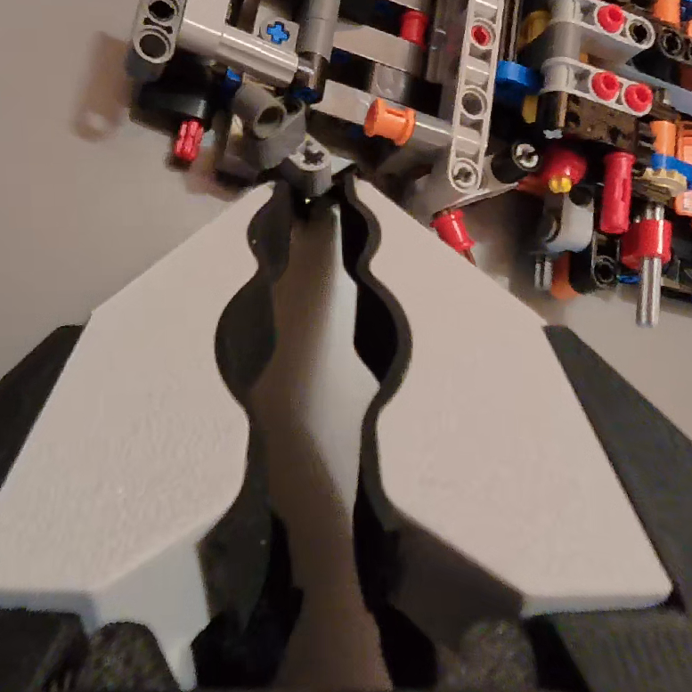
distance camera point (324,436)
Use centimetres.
Approx. 15.4 centimetres
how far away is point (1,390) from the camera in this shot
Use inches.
Approx. 3.3 inches
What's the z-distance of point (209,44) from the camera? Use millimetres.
Approx. 128 millimetres
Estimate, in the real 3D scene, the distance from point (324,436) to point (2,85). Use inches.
Approx. 3.8 inches
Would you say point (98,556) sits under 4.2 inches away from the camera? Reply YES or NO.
YES
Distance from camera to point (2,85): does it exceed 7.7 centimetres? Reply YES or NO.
YES
